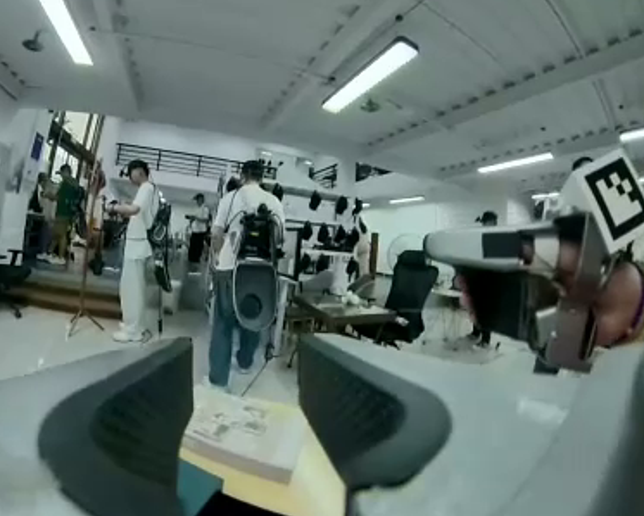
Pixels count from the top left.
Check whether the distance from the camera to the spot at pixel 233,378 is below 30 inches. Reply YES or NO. NO.
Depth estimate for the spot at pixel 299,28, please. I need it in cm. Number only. 158
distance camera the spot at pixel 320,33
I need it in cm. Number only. 165
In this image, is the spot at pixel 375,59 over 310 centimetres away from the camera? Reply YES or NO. NO.
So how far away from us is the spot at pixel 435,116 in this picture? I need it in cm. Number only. 303
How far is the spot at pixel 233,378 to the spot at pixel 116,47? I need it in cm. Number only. 295
